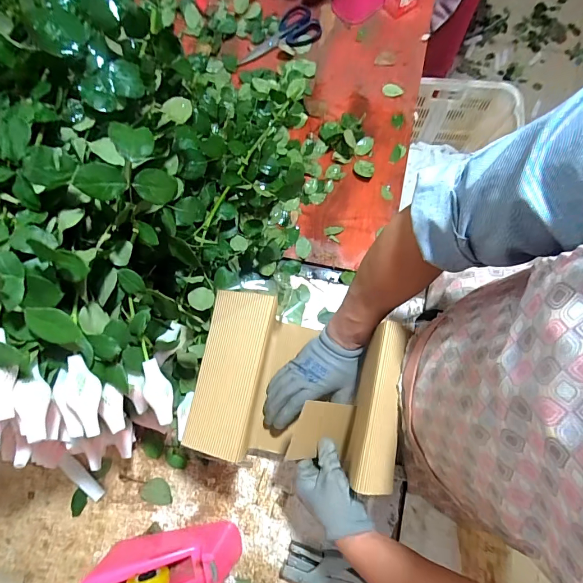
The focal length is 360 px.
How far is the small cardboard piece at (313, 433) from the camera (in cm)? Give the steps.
Edge pixels: (286, 460), (353, 406)
True size across the line of sight ≈ 12.2 cm
Apparent size = √((353 - 286)² + (460 - 406)²) = 86 px
Depth = focal length · true size / apparent size = 360 · 12.2 / 86 = 51.1 cm
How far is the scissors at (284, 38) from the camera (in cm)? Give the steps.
Edge pixels: (239, 66), (310, 8)
True size across the line of sight ≈ 18.7 cm
Apparent size = √((310 - 239)² + (66 - 8)²) = 92 px
Depth = focal length · true size / apparent size = 360 · 18.7 / 92 = 73.2 cm
